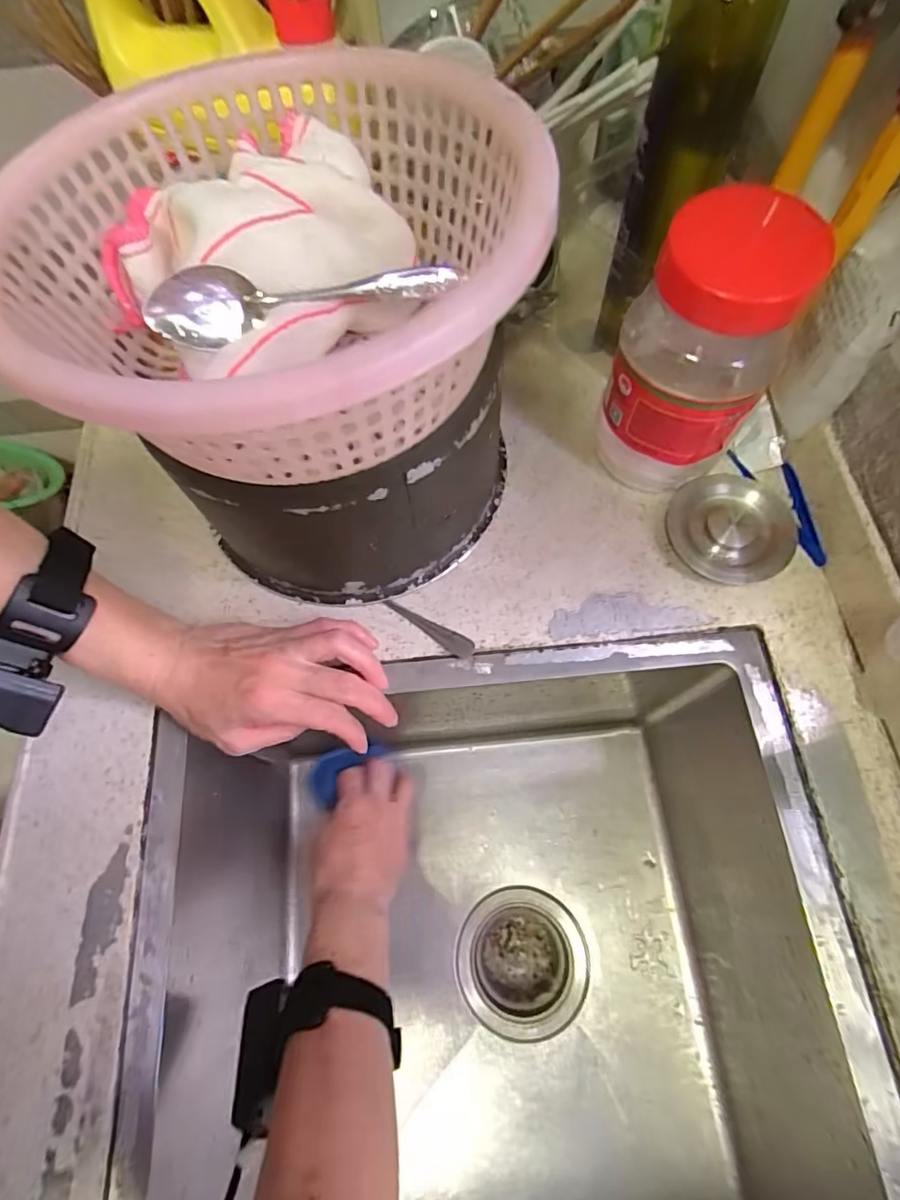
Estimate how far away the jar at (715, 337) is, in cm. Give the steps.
Opposite edges: (779, 191), (629, 487)
Actual size ≈ 21.1 cm
Size in the image = sqrt((779 - 629)^2 + (487 - 191)^2) = 332 px
Focal length ≈ 550 px
Distance = focal length * actual size / size in the image = 550 * 21.1 / 332 = 35.0 cm
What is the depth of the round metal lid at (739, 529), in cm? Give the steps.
Opposite edges: (665, 529), (797, 529)
Actual size ≈ 9.1 cm
Size in the image = 797 - 665 = 132 px
Distance = focal length * actual size / size in the image = 550 * 9.1 / 132 = 37.9 cm
